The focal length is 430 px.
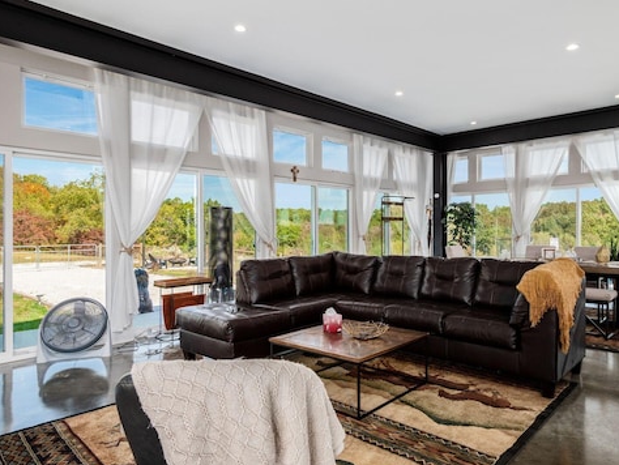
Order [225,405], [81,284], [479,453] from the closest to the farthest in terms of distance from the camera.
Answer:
[225,405] < [479,453] < [81,284]

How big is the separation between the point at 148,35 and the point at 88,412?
3471 mm

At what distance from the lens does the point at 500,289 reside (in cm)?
399

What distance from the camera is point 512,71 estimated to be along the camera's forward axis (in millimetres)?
5095

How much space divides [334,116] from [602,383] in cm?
486

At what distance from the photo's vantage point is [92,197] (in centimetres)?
492

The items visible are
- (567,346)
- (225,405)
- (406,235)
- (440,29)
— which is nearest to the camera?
(225,405)

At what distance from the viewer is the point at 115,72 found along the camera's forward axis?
183 inches

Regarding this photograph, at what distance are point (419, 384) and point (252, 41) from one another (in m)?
3.67

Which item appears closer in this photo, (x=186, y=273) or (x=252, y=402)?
(x=252, y=402)

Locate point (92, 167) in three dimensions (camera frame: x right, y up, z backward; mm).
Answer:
(-2367, 692, -4943)

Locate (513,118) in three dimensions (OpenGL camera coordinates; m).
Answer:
(3.50, 1.94, -7.19)

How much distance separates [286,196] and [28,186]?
131 inches

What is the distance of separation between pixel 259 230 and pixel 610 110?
5.62 m

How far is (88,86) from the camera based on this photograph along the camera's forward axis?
4916 millimetres

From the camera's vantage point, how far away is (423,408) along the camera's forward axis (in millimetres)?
2873

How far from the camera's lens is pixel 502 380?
3372 mm

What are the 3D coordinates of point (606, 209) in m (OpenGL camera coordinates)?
(5.24, 0.40, -7.19)

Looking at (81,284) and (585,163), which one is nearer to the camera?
(81,284)

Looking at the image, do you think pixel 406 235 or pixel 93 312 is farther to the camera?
pixel 406 235

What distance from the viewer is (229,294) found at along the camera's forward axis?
17.6ft

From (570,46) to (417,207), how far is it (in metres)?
4.67

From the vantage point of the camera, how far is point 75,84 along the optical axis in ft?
16.0
